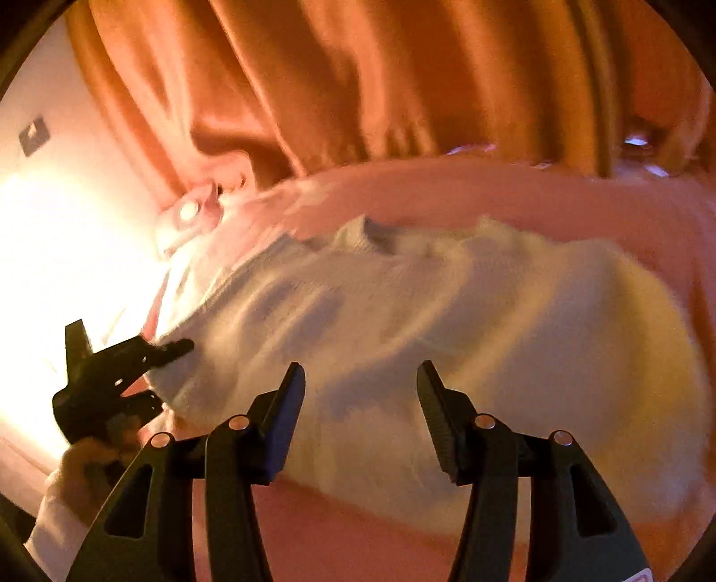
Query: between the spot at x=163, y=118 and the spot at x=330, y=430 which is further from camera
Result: The spot at x=163, y=118.
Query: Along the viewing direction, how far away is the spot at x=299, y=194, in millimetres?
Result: Approximately 509 mm.
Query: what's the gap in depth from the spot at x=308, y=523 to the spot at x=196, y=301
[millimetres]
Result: Approximately 272 mm.
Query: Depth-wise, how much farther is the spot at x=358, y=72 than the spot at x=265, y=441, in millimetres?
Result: Approximately 233 mm.
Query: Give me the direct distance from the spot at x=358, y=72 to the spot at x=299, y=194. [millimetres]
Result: Approximately 267 mm.
